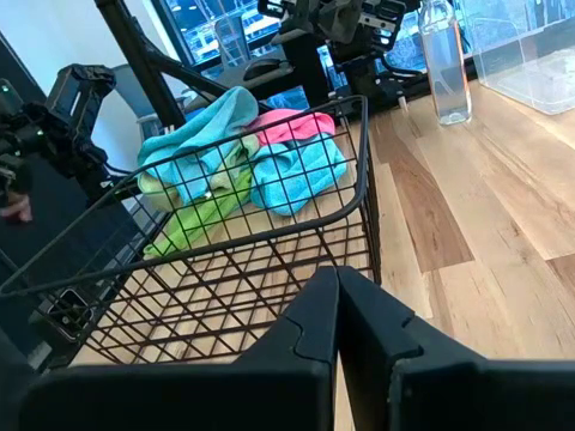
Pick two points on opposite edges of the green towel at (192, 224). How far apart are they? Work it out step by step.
Real span ≈ 16.6 cm
Endpoints: (145, 253), (249, 189)
Apparent span = sqrt((249 - 145)^2 + (253 - 189)^2) = 122 px
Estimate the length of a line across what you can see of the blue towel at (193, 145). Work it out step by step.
Real span ≈ 16.8 cm
Endpoints: (163, 181), (242, 88)
Apparent span = sqrt((242 - 163)^2 + (181 - 88)^2) = 122 px
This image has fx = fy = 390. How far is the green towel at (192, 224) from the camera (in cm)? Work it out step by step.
Distance = focal length * real span / apparent span = 390 * 16.6 / 122 = 53.1 cm
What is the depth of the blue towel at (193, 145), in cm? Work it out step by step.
Distance = focal length * real span / apparent span = 390 * 16.8 / 122 = 53.7 cm
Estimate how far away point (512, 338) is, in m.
0.244
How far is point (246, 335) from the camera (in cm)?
33.5
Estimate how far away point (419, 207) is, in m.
0.405
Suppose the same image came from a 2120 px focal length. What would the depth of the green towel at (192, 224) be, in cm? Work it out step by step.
Distance = focal length * real span / apparent span = 2120 * 16.6 / 122 = 288.5 cm
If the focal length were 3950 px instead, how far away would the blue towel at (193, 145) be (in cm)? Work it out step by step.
Distance = focal length * real span / apparent span = 3950 * 16.8 / 122 = 543.9 cm
